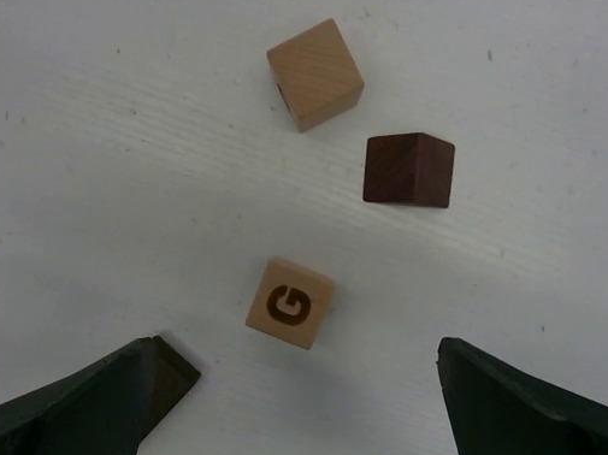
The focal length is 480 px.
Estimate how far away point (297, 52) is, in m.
0.18
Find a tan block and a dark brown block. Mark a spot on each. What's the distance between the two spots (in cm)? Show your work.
Tan block: pixel (291, 301), depth: about 19.7 cm
Dark brown block: pixel (409, 166), depth: about 20.1 cm
Difference in the image plane: about 7.6 cm
Depth difference = 20.1 - 19.7 = 0.4 cm
Distance = sqrt(difference in the image plane^2 + depth difference^2) = sqrt(7.6^2 + 0.4^2) = 7.6 cm
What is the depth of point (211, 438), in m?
0.22
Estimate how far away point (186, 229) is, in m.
0.21
